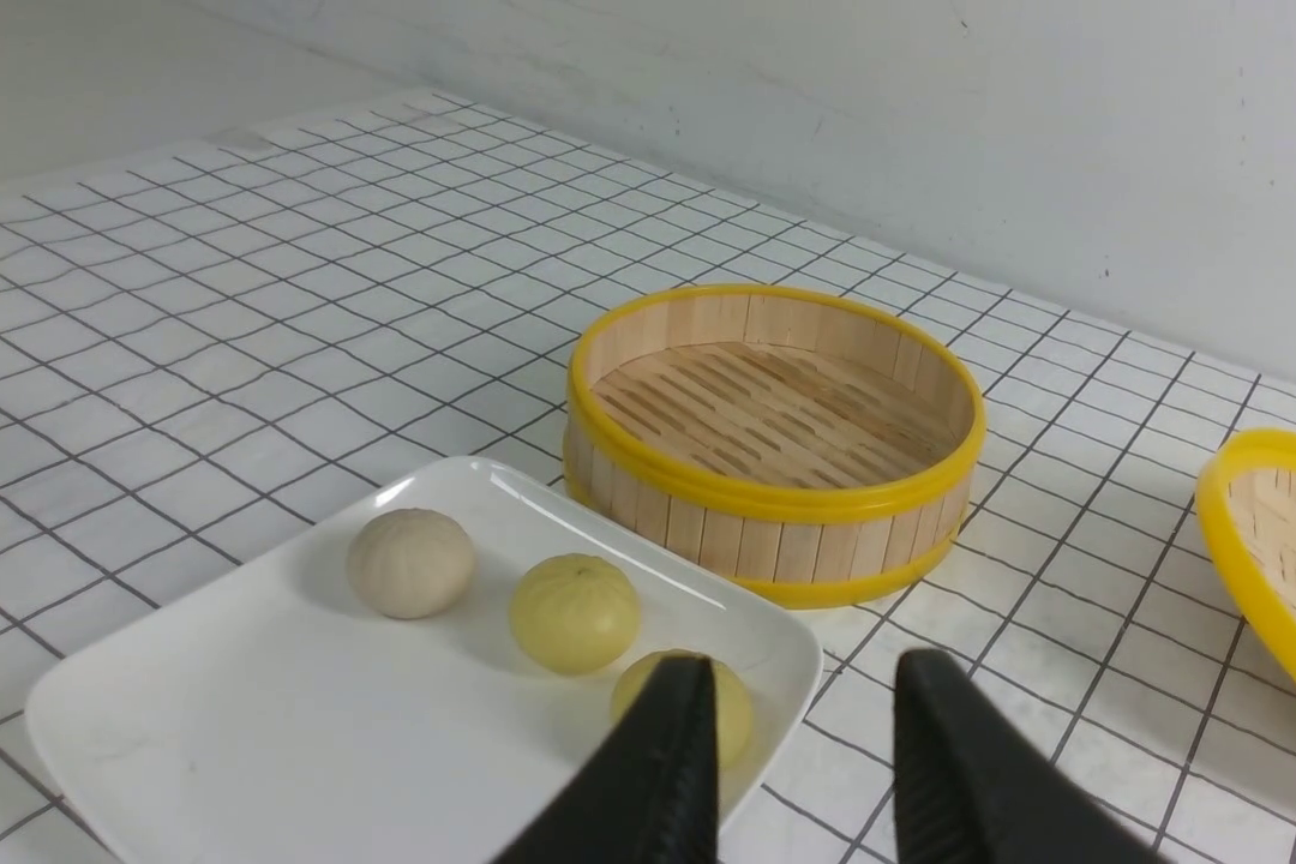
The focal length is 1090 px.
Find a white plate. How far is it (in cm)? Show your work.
Position in the image: (281, 727)
Endpoints: (30, 728), (784, 610)
Size in the image = √((784 - 30)² + (728 - 610)²) = 763 px
Real size ≈ 29.1 cm
Depth = focal length × real size / size in the image = 1090 × 29.1 / 763 = 41.6 cm
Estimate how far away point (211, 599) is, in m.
0.469
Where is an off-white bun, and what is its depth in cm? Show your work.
Position in the image: (408, 553)
Endpoints: (346, 564), (475, 564)
Size in the image = 475 - 346 = 129 px
Real size ≈ 5.4 cm
Depth = focal length × real size / size in the image = 1090 × 5.4 / 129 = 45.6 cm
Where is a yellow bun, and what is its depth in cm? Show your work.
Position in the image: (574, 613)
Endpoints: (531, 656), (618, 569)
Size in the image = √((618 - 531)² + (656 - 569)²) = 123 px
Real size ≈ 5.1 cm
Depth = focal length × real size / size in the image = 1090 × 5.1 / 123 = 45.2 cm
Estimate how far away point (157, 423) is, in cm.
62.1
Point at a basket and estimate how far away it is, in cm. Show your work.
Position in the image: (777, 427)
Endpoints: (569, 389), (967, 492)
Size in the image = √((967 - 569)² + (492 - 389)²) = 411 px
Real size ≈ 20.6 cm
Depth = focal length × real size / size in the image = 1090 × 20.6 / 411 = 54.6 cm
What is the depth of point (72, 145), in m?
0.956
